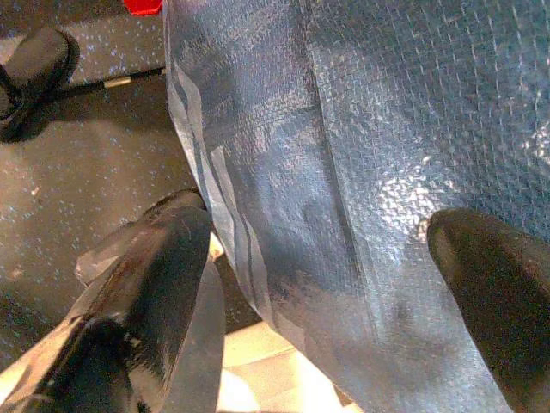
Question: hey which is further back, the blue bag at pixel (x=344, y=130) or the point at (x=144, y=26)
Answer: The point at (x=144, y=26) is more distant.

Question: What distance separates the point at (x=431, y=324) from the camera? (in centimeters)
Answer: It's roughly 12.1 centimeters from the lens.

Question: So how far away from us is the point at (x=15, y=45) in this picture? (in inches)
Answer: Roughly 20.6 inches from the viewpoint.

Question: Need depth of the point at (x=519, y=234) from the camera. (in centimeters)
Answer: 7.7 centimeters.

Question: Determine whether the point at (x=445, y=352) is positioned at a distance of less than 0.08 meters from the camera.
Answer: no

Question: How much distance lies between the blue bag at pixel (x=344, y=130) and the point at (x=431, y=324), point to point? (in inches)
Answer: About 3.0 inches, straight-line.

